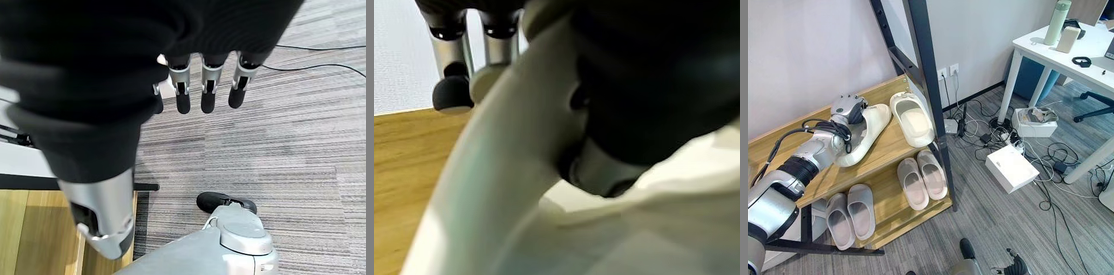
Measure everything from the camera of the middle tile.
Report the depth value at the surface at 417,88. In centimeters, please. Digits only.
12.5
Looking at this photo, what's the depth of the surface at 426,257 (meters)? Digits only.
0.065
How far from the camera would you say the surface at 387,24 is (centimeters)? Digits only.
12.2
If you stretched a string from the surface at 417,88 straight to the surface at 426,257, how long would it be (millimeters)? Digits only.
87
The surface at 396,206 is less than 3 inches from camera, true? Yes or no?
no
